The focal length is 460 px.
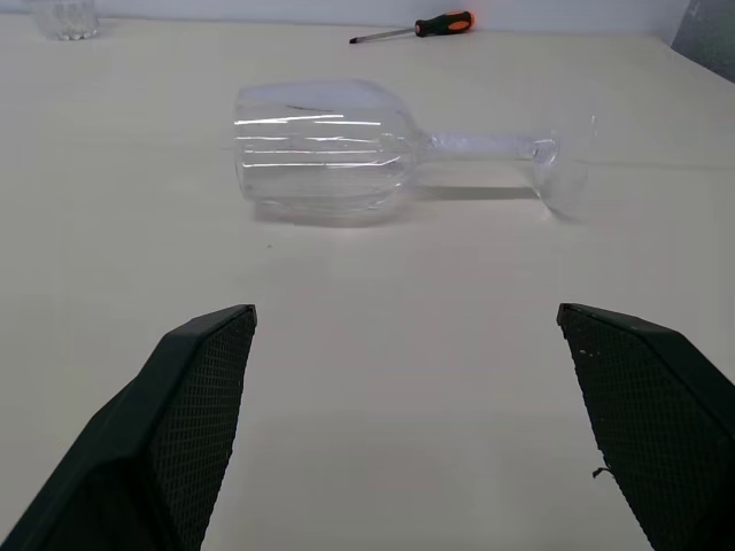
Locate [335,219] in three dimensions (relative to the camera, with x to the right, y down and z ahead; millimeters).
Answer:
(-18, -32, 269)

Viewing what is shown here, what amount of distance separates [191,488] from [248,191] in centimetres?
20.6

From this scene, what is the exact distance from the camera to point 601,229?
0.273 m

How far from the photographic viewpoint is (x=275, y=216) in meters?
0.269

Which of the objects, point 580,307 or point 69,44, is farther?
point 69,44

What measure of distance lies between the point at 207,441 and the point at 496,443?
11.0 centimetres

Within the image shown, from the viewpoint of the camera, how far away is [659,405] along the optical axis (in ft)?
0.227

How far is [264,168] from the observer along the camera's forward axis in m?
0.246

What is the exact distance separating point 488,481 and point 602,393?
7.1cm

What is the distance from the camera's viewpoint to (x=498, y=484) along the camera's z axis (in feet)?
0.462

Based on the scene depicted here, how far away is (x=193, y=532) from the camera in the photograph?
6.7 centimetres

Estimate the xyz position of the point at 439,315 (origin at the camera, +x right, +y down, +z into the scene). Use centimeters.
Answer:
(3.5, 1.9, 21.6)

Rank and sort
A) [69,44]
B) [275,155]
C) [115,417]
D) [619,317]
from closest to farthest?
[115,417], [619,317], [275,155], [69,44]

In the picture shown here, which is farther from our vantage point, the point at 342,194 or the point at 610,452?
the point at 342,194

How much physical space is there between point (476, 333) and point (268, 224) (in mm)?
133

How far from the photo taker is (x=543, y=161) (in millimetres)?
292

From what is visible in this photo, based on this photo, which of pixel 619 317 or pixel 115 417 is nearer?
pixel 115 417

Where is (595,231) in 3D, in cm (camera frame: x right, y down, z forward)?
(13.6, -2.6, 27.1)

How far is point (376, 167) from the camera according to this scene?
256 mm

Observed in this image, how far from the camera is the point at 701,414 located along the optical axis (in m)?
0.062

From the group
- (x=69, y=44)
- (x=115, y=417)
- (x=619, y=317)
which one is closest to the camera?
(x=115, y=417)

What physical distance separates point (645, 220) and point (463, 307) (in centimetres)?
14.8

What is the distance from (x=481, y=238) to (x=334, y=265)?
8.7cm
